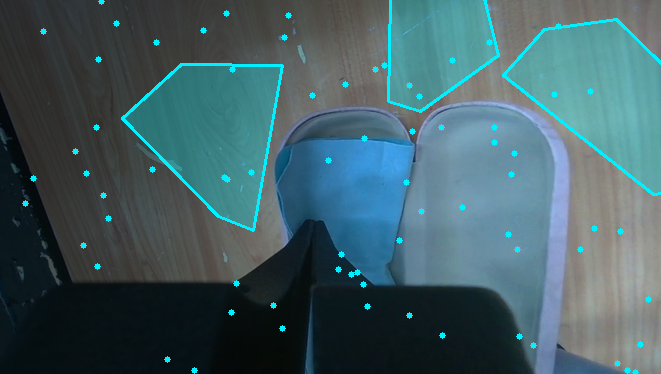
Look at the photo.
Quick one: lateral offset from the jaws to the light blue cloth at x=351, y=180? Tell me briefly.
16 mm to the right, more or less.
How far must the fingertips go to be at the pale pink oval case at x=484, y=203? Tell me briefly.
roughly 76 mm
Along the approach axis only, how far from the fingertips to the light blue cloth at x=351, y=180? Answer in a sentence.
I'd say 15 mm.
